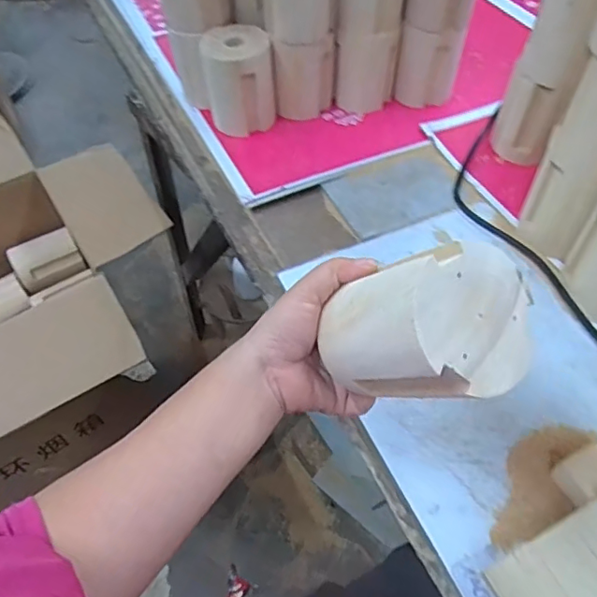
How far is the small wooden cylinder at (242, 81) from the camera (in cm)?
64.1
